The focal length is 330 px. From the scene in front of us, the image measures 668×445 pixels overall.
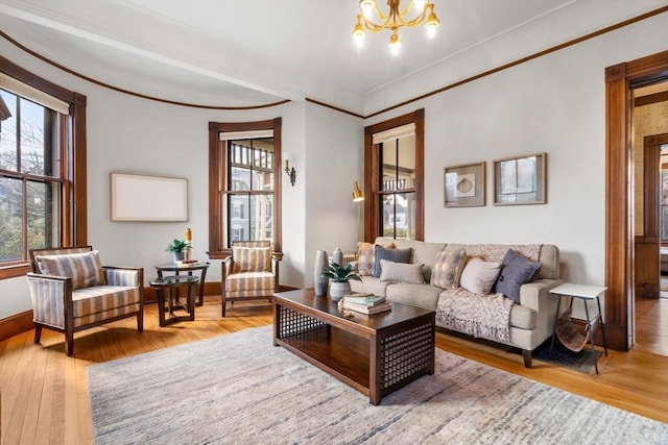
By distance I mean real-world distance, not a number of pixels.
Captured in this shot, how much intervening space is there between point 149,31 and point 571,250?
15.3ft

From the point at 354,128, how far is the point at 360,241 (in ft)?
5.95

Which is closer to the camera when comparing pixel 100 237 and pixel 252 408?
pixel 252 408

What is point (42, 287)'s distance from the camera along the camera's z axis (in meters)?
2.93

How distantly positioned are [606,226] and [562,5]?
2.14 meters

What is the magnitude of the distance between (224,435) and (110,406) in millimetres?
827

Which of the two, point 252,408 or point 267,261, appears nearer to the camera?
point 252,408

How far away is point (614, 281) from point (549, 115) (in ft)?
5.53

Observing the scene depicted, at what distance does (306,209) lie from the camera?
467cm

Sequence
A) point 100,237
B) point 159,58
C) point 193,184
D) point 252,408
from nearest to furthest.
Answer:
point 252,408 < point 159,58 < point 100,237 < point 193,184

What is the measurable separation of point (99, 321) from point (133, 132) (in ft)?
8.84

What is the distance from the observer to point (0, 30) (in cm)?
311

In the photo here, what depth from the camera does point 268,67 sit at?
4.22m

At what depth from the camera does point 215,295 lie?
5.11 meters

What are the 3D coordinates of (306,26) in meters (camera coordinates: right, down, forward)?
(-0.29, -2.09, 3.50)

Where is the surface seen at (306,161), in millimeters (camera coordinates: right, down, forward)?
(-394, -876, 4680)

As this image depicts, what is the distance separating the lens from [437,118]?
4297mm

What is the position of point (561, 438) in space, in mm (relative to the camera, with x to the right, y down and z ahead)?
(1186, 1128, 1718)

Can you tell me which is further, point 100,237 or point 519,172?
point 100,237

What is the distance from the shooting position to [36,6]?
2713mm

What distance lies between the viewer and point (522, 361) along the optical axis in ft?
8.77

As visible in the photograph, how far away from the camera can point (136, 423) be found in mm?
1854

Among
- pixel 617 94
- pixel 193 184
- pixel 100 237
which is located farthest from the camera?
pixel 193 184
